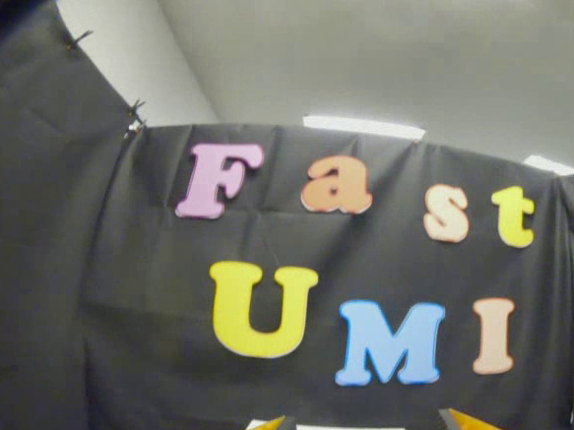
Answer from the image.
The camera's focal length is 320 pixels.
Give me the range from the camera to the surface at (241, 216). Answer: 114.6 centimeters
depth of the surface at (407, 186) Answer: 116.2 centimeters
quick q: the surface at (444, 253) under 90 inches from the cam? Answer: yes
